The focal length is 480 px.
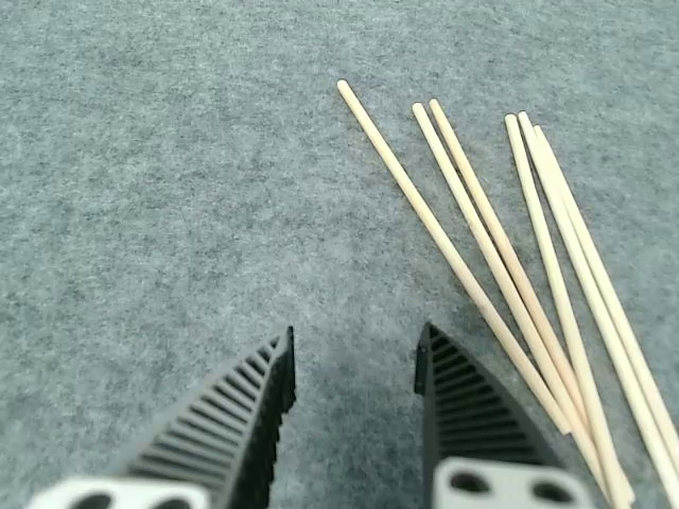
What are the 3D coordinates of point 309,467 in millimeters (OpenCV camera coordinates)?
(-10, 73, 166)

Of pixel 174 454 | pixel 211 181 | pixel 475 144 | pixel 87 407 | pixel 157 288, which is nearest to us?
pixel 174 454

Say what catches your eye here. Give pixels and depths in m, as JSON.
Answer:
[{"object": "fanned chopsticks", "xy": [499, 266], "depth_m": 0.206}]

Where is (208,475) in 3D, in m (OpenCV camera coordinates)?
(-0.021, 0.036, 0.078)

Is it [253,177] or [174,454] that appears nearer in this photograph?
[174,454]

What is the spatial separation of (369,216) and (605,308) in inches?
4.19

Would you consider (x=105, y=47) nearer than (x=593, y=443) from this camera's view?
No

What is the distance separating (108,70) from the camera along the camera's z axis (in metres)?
0.254

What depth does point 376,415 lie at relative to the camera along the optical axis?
6.92 inches

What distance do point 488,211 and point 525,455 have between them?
15.5cm

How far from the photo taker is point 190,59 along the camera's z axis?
0.262m

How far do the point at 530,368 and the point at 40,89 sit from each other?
0.266m

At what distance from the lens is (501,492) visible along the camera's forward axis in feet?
0.223

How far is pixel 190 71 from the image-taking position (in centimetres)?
25.7

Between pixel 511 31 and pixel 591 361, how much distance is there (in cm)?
20.5

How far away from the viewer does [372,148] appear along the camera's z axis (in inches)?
9.40

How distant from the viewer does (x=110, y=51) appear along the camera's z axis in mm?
262

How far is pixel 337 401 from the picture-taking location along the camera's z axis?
0.581 ft
